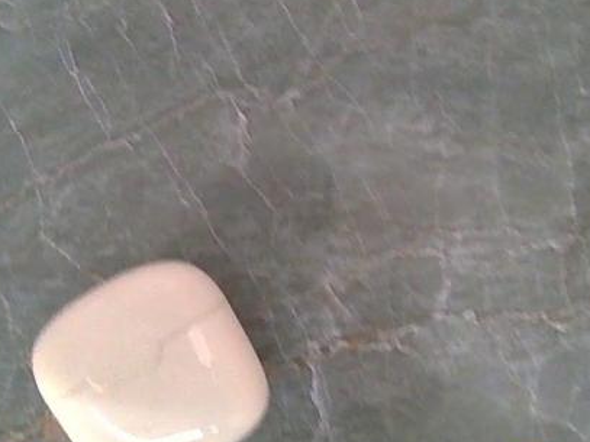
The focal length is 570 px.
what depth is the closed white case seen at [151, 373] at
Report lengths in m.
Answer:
Roughly 0.117 metres.
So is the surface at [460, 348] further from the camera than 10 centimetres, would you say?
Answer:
Yes
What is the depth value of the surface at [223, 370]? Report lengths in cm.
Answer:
Looks like 12.0 centimetres.
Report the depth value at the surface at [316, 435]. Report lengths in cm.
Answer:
I'd say 13.7 centimetres.
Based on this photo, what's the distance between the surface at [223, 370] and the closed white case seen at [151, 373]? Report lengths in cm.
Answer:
Roughly 1.5 centimetres.
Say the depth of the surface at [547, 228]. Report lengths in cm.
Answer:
13.8 centimetres or so.
